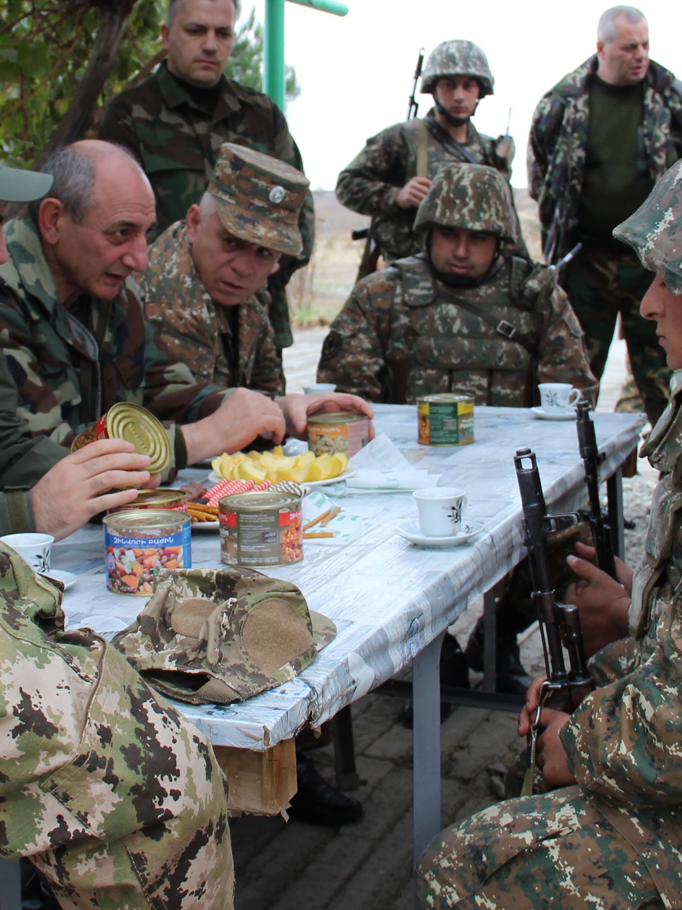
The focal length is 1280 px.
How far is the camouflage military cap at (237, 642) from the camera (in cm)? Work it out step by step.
Endpoints: (114, 638), (333, 636)
Real span: about 33.2 cm
Apparent span = sqrt((333 - 114)^2 + (638 - 636)^2) = 219 px
Distance = focal length * real span / apparent span = 1280 * 33.2 / 219 = 194.0 cm
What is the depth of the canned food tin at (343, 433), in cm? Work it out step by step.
Endpoints: (306, 433), (371, 433)
Real span: about 17.1 cm
Apparent span = 371 - 306 = 65 px
Distance = focal length * real span / apparent span = 1280 * 17.1 / 65 = 336.7 cm
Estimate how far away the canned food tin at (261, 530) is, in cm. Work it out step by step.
Endpoints: (280, 483), (280, 565)
Real span: about 15.7 cm
Apparent span = 565 - 483 = 82 px
Distance = focal length * real span / apparent span = 1280 * 15.7 / 82 = 245.1 cm
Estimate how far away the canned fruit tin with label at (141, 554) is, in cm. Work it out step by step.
Endpoints: (134, 501), (134, 595)
Real span: about 16.4 cm
Apparent span = 595 - 501 = 94 px
Distance = focal length * real span / apparent span = 1280 * 16.4 / 94 = 223.3 cm
